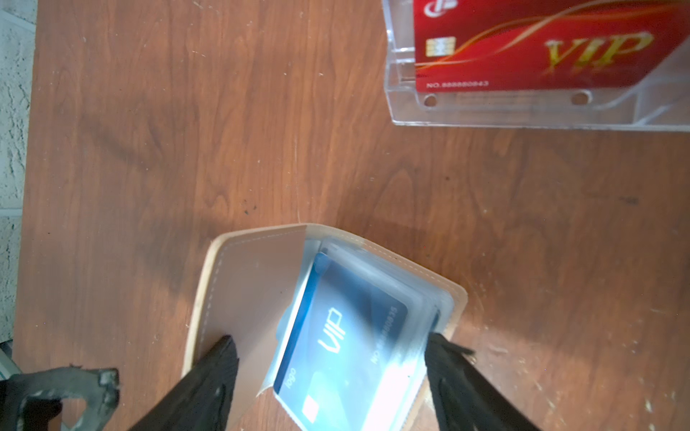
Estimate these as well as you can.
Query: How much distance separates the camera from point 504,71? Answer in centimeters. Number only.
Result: 10.5
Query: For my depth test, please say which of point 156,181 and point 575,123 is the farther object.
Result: point 156,181
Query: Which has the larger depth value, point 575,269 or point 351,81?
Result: point 351,81
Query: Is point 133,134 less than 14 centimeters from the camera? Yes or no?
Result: No
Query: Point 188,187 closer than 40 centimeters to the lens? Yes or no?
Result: Yes
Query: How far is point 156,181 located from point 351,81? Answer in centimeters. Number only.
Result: 19.4
